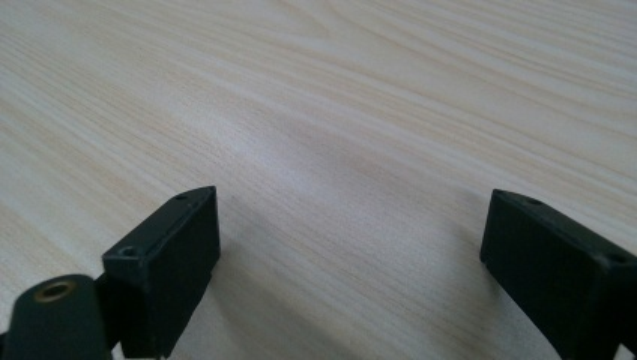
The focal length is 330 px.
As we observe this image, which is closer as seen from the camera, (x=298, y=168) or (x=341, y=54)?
(x=298, y=168)

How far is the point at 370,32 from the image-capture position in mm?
154

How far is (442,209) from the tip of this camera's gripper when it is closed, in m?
0.03

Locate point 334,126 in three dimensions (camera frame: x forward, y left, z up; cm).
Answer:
(12.9, -0.6, 2.1)

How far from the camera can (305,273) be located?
0.336ft

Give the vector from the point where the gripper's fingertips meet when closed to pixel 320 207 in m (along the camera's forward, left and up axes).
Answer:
(0.000, 0.008, -0.003)

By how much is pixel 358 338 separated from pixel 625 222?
100 millimetres

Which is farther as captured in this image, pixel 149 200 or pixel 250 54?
pixel 250 54

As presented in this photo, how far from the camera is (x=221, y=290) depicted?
0.328 feet

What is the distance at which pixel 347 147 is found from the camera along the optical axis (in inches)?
4.88

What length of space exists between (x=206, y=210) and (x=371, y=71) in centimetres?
9.8

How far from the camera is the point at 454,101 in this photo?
135 millimetres

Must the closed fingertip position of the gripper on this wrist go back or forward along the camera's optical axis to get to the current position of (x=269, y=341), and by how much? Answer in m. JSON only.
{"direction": "back", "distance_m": 0.019}

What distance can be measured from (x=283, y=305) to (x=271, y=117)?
71mm

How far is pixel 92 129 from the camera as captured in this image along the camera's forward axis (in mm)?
128

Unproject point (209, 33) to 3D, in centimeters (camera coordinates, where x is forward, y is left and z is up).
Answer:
(15.3, 5.1, 6.9)

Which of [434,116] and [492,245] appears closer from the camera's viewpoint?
[492,245]

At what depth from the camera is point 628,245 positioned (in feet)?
0.35

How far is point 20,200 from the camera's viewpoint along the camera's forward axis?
113mm

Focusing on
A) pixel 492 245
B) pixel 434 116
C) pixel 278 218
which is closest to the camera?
pixel 492 245

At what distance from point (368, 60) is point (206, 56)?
7.3cm

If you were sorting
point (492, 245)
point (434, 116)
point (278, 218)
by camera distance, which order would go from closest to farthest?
point (492, 245) → point (278, 218) → point (434, 116)

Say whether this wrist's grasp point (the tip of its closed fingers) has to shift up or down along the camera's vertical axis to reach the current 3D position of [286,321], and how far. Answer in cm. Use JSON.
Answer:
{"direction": "down", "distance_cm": 3.5}

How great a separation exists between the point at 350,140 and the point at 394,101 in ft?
0.09

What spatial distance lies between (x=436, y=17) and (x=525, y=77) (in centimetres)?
5.1

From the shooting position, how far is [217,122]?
12.9 cm

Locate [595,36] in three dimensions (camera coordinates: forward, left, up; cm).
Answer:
(15.4, -13.2, 6.8)
